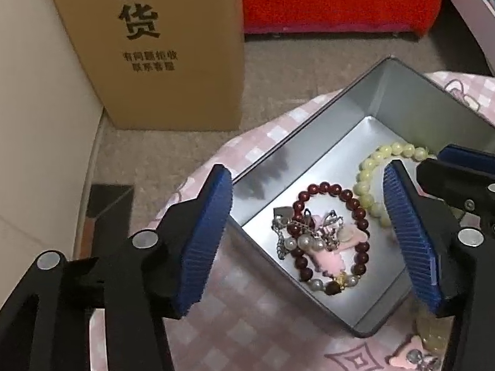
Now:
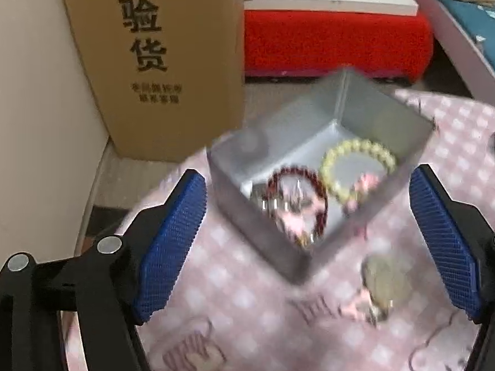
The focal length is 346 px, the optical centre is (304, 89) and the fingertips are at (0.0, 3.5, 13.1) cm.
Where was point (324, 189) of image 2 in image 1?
[363, 213]
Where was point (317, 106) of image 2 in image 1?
[349, 100]
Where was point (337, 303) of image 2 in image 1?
[385, 353]
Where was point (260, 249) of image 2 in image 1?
[288, 297]
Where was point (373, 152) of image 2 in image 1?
[417, 157]
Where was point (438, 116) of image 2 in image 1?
[483, 103]
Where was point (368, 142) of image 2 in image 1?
[411, 146]
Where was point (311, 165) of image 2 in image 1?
[345, 183]
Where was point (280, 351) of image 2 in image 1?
out of view
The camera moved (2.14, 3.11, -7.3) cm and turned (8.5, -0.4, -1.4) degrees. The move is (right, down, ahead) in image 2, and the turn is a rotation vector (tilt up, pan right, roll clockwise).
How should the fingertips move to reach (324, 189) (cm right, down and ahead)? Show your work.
Match in image 1: (363, 213)
Lens distortion: small
Without the rotation = (363, 213) rotated by (-8.5, 0.4, 1.4) degrees = (366, 276)
Shift in y = 276 - 189 = 87 px
Pixels from centre = 276 - 89 = 187 px
Depth = (focal length * move down - pixels from centre * move ahead) / shift = (346 * 3.11 - 187 * (-7.3)) / 87 = (1076.06 - (-1365.1)) / 87 = 2441.16 / 87 = 28.1 cm
Right of the camera ~ 1.7 cm
Down from the camera ~ 8.4 cm
Offset = (right, down, depth) - fingertips = (1.7, 8.4, 28.1) - (0.0, 3.5, 13.1) = (1.7, 4.9, 15.0) cm
Would the fingertips close on that exact spot? no
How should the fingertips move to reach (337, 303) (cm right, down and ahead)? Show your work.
Match in image 1: (385, 353)
Lens distortion: too large to triangulate
Depth by eye ~ 20.4 cm
Right of the camera ~ 2.3 cm
Down from the camera ~ 14.7 cm
Offset = (right, down, depth) - fingertips = (2.3, 14.7, 20.4) - (0.0, 3.5, 13.1) = (2.3, 11.2, 7.3) cm
Would the fingertips close on that exact spot? no
